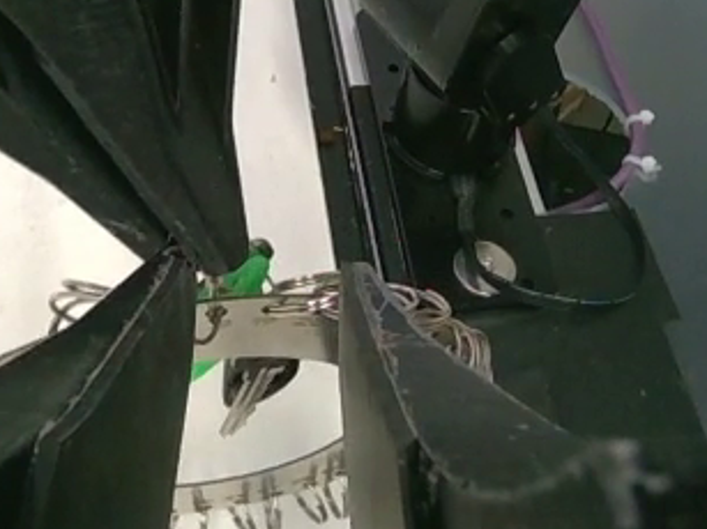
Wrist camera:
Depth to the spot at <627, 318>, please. Approx. 0.447 meters.
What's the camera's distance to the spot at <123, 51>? Approx. 0.125 meters.
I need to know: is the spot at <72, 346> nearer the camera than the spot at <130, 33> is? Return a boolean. True
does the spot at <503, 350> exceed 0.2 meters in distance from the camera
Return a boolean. True
